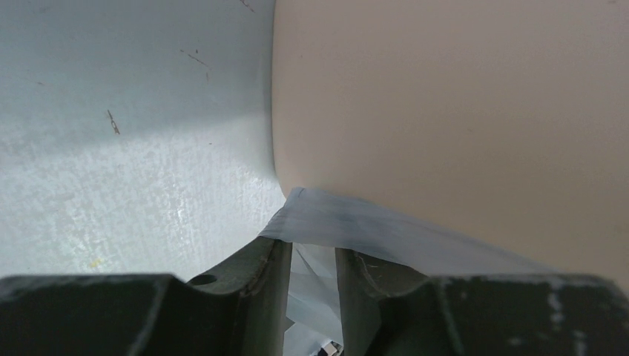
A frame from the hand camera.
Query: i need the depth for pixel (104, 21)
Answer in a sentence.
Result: The depth at pixel (104, 21) is 9.7 centimetres.
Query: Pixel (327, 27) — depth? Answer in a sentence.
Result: From the viewpoint of this photo, pixel (327, 27) is 12.6 centimetres away.
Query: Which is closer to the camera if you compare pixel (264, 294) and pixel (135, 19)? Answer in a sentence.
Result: In the depth comparison of pixel (264, 294) and pixel (135, 19), the closer one is pixel (264, 294).
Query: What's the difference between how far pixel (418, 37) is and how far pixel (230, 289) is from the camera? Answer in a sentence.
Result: Relative to the camera, pixel (418, 37) is deeper than pixel (230, 289) by 4.4 centimetres.
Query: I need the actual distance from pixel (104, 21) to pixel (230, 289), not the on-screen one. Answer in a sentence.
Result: From pixel (104, 21) to pixel (230, 289) it is 9.3 centimetres.
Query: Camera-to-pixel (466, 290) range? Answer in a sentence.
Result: The depth at pixel (466, 290) is 3.3 centimetres.
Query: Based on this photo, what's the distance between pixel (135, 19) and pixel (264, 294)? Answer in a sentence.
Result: distance from pixel (135, 19) to pixel (264, 294) is roughly 9.5 centimetres
